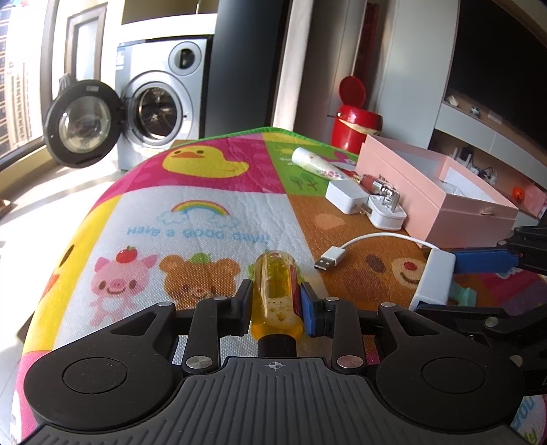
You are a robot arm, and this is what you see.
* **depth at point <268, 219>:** 9.7 in
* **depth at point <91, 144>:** 45.0 in
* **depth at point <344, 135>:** 46.4 in
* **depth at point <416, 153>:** 15.2 in
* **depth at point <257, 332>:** 4.5 in
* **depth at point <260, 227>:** 9.2 in
